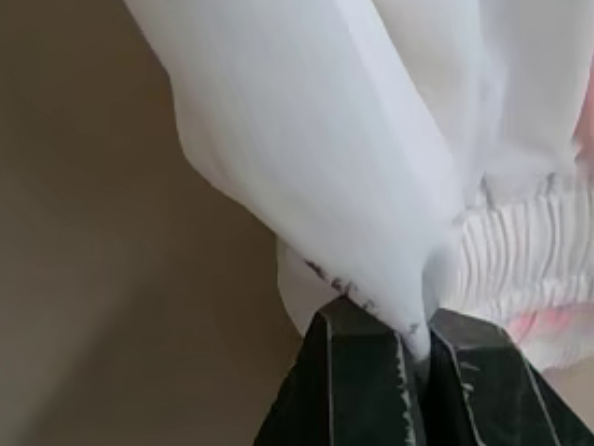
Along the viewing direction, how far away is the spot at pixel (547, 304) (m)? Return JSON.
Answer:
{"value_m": 0.121}
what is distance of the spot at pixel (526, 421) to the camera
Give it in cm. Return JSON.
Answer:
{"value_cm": 6.6}
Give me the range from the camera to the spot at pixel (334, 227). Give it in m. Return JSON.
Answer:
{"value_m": 0.077}
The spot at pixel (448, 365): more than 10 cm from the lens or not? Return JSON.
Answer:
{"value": false}
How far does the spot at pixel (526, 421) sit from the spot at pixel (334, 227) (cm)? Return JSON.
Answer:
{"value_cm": 2.4}
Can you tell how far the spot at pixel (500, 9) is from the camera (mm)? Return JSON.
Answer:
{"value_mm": 100}
